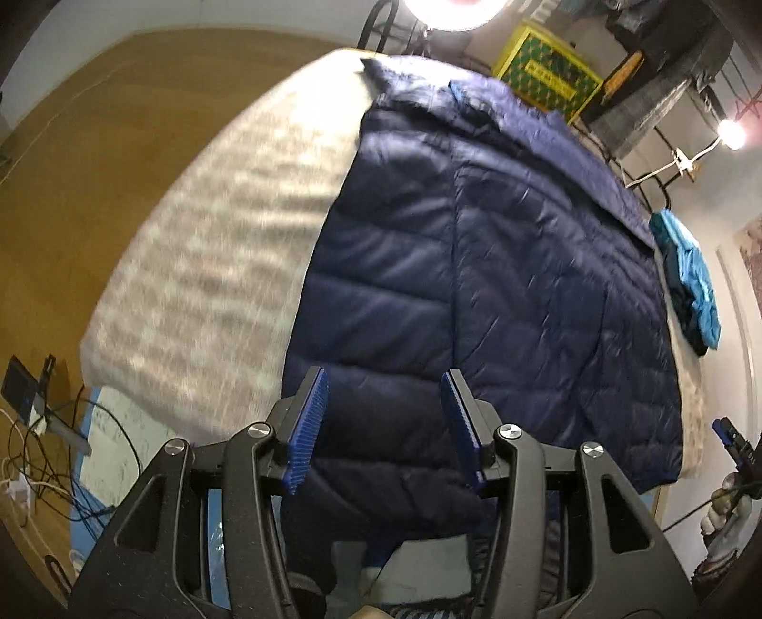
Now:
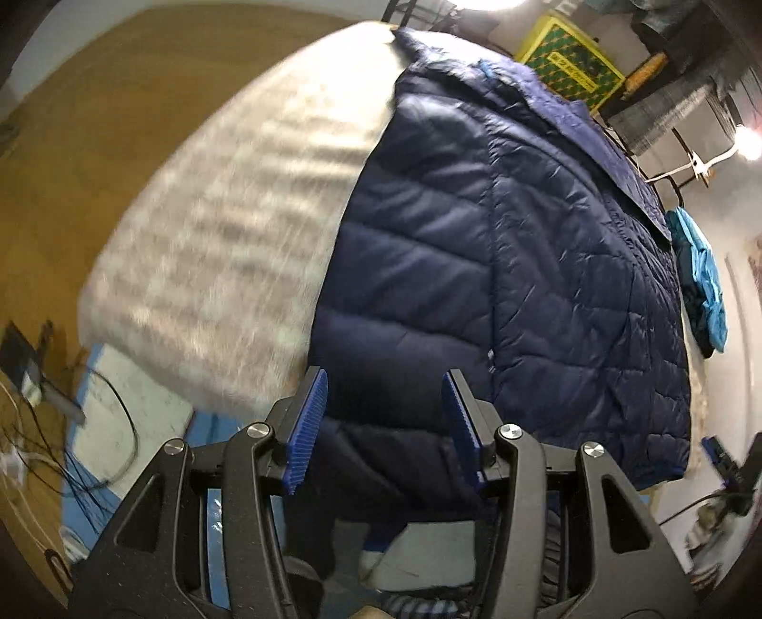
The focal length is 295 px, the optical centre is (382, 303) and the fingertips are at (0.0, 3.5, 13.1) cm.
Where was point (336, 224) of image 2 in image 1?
[303, 275]
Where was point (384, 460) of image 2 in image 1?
[353, 490]
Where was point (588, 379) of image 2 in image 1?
[557, 403]
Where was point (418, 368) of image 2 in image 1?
[378, 407]
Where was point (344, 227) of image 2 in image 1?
[309, 279]
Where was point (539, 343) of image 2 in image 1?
[503, 372]
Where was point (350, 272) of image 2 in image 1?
[315, 322]
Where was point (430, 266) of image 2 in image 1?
[390, 310]
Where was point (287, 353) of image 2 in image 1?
[264, 395]
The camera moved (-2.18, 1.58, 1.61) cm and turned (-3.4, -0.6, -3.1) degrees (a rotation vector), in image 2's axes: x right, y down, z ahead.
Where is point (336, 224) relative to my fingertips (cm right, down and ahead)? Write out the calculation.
In image 1: (303, 275)
Lens distortion: small
Corrected for the turn = (303, 275) rotated by (3.4, 0.6, 3.1) degrees = (308, 253)
Disparity in y = 253 - 224 = 29 px
Pixels from centre = 253 - 303 = -50 px
Depth = (focal length * move down - pixels from centre * move ahead) / disparity = (295 * 1.58 - (-50) * 1.61) / 29 = (466.1 - (-80.5)) / 29 = 546.6 / 29 = 18.8 cm
Right of the camera ≈ -3.0 cm
Down from the camera ≈ -5.2 cm
Offset = (right, down, depth) - fingertips = (-3.0, -5.2, 18.8) - (0.0, 3.5, 13.1) = (-3.0, -8.7, 5.7) cm
Would the fingertips close on that exact spot? no
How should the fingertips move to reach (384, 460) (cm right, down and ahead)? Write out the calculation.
In image 1: (353, 490)
Lens distortion: too large to triangulate
Estimated depth ≈ 12.6 cm
Right of the camera ≈ 0.1 cm
Down from the camera ≈ 7.5 cm
Offset = (right, down, depth) - fingertips = (0.1, 7.5, 12.6) - (0.0, 3.5, 13.1) = (0.1, 4.0, -0.5) cm
Would the fingertips close on that exact spot? no
